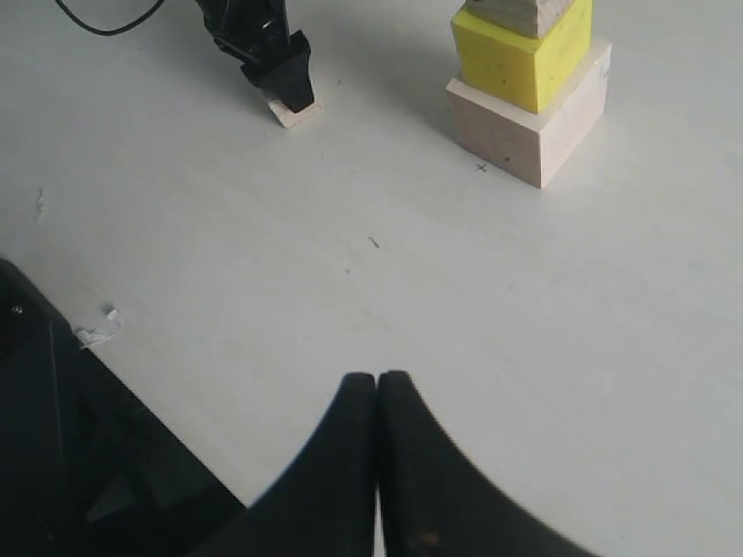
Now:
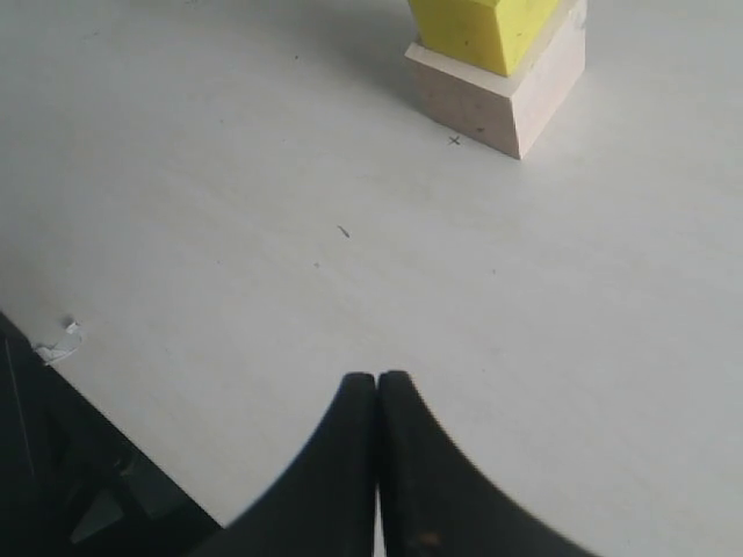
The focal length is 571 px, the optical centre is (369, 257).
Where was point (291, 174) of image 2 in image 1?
[328, 187]
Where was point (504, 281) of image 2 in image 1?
[520, 297]
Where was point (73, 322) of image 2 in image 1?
[114, 309]
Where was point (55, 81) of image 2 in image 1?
[109, 87]
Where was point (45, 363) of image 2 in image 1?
[83, 346]
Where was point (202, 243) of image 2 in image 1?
[240, 244]
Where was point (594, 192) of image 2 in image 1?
[608, 223]
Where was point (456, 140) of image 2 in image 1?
[483, 168]
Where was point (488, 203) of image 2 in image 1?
[509, 226]
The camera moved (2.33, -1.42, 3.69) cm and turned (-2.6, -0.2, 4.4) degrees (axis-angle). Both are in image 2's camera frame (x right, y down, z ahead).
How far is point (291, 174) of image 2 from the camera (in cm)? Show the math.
Same point in image 1: (328, 187)
Lens distortion: small
With the camera's turn undone = (328, 187) rotated by (2.6, 0.2, -4.4) degrees = (323, 164)
Parallax in x = 323 - 291 = 32 px
Pixels from centre = 323 - 369 = -46 px
Depth = (focal length * move right - pixels from centre * move ahead) / parallax = (571 * 2.33 - (-46) * 3.69) / 32 = (1330.43 - (-169.74)) / 32 = 1500.17 / 32 = 46.9 cm
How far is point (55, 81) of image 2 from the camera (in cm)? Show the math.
Same point in image 1: (109, 87)
Lens distortion: small
With the camera's turn undone = (109, 87) rotated by (2.6, 0.2, -4.4) degrees = (94, 79)
Parallax in x = 94 - 55 = 39 px
Pixels from centre = 94 - 369 = -275 px
Depth = (focal length * move right - pixels from centre * move ahead) / parallax = (571 * 2.33 - (-275) * 3.69) / 39 = (1330.43 - (-1014.75)) / 39 = 2345.18 / 39 = 60.1 cm
